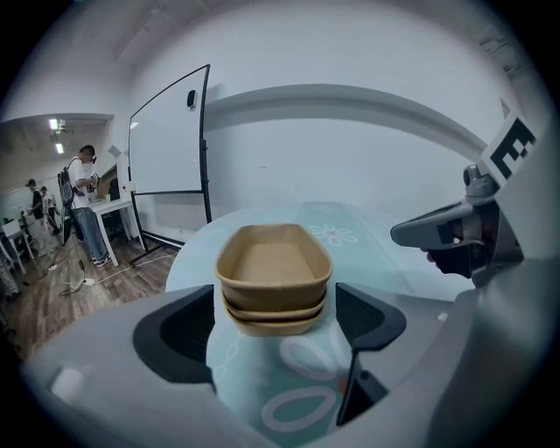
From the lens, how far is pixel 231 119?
33.98 inches

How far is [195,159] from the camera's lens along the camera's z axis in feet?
2.364

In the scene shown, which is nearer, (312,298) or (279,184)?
(312,298)

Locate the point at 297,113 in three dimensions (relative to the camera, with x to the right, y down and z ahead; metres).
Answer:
(0.125, -0.748, 0.758)

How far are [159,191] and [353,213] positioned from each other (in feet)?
4.786

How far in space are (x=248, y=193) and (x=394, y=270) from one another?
100.2cm

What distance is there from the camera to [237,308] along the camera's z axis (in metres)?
0.107

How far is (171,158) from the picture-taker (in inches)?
29.87

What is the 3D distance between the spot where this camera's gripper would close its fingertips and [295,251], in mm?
61

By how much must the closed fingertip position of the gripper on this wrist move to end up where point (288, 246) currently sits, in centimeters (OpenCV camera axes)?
(0.4, -1.9, 7.1)

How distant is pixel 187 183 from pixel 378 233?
1101 millimetres

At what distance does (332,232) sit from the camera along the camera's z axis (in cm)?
41.9

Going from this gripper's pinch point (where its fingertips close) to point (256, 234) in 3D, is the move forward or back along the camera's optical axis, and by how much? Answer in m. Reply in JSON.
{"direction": "forward", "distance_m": 0.075}

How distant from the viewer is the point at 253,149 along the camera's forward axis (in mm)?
907

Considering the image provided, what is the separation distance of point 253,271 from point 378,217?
0.710 metres

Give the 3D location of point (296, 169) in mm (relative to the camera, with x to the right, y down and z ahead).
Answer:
(114, -367, 886)

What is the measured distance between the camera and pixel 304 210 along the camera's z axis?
69.0 cm

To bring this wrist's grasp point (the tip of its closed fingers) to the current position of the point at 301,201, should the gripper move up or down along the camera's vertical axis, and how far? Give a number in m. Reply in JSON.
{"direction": "up", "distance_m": 0.198}

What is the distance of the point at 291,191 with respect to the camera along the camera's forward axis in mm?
941

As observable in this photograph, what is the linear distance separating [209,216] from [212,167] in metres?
0.491

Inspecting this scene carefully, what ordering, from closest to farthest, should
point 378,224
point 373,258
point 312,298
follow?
point 312,298, point 373,258, point 378,224

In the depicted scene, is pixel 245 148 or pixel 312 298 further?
pixel 245 148

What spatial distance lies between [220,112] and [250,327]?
1346 millimetres

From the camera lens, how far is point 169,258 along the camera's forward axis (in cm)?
137.8

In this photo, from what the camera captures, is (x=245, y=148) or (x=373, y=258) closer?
(x=373, y=258)

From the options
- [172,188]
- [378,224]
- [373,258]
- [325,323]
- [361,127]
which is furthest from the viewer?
[172,188]

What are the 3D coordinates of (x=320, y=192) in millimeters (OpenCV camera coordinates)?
(287, -208, 895)
